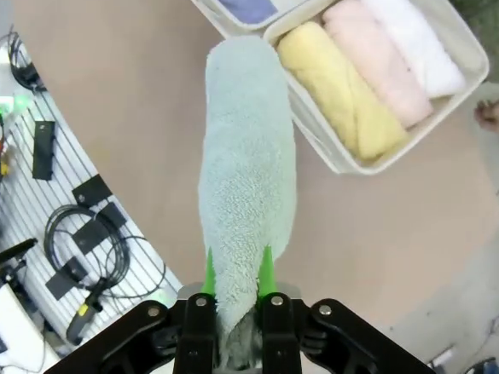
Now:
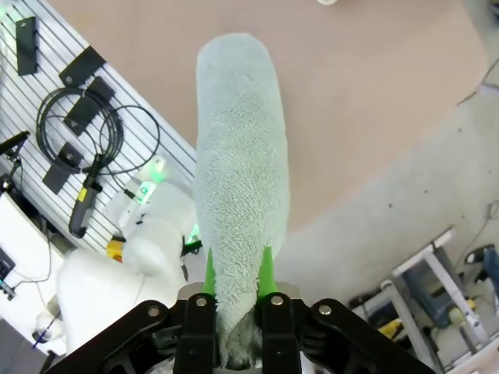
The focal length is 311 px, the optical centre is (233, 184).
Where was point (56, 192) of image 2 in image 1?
[58, 298]
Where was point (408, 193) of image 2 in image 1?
[410, 316]
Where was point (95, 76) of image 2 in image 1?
[108, 201]
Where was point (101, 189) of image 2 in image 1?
[101, 309]
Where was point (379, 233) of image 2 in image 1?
hidden
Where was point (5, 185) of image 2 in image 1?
[8, 278]
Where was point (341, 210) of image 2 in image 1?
hidden
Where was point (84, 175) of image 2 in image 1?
[86, 292]
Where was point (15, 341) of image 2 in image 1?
out of view
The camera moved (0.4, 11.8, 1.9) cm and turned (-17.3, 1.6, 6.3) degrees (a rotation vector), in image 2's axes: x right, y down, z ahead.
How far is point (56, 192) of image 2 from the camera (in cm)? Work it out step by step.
Same point in image 1: (58, 298)
Lens distortion: too large to triangulate
Depth by eye ≈ 74.4 cm
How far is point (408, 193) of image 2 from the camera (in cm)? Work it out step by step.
Same point in image 1: (410, 316)
Lens distortion: too large to triangulate
Depth by eye ≈ 155.1 cm
